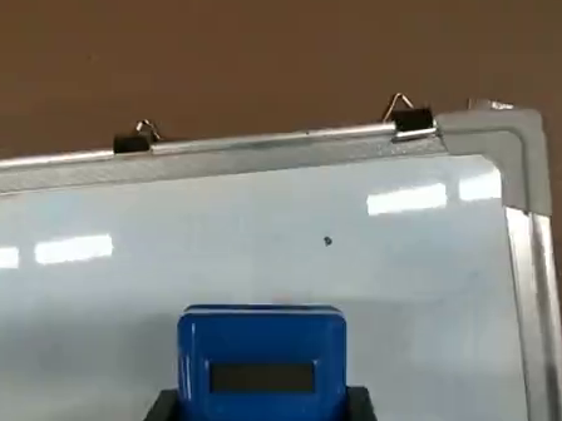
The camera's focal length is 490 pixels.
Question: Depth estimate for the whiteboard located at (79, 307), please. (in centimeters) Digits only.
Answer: 21

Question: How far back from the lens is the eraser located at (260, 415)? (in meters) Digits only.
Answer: 0.14

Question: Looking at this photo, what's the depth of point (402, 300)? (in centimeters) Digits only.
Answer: 20

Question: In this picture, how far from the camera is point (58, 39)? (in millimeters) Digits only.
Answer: 235

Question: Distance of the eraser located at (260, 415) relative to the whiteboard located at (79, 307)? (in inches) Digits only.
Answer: 4

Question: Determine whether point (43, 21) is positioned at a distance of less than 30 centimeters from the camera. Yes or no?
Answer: yes

